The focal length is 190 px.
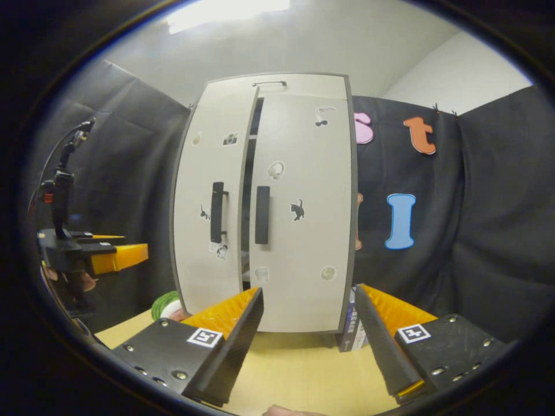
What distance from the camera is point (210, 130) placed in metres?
0.49

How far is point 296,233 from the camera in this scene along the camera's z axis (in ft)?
1.41

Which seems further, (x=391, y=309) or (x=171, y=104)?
(x=171, y=104)

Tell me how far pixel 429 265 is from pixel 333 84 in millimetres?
1110

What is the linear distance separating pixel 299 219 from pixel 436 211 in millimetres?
825

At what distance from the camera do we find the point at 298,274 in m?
0.43

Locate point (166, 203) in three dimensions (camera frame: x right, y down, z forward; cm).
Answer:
(-56.1, -2.7, 80.3)

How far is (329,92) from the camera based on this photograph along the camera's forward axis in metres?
0.48

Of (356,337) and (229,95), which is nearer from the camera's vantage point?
(356,337)

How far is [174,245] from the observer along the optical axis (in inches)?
18.84

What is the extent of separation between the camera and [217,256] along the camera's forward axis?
46.5 centimetres

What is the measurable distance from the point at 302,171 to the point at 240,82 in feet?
1.53

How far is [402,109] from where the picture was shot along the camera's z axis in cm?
77.0

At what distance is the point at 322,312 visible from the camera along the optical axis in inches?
16.44

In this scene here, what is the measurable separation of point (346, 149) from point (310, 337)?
2.319 feet

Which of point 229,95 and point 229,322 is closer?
point 229,322

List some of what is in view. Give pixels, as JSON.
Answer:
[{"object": "worktop", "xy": [293, 376]}]

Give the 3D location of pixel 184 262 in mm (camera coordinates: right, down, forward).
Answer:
(-285, 177, 481)
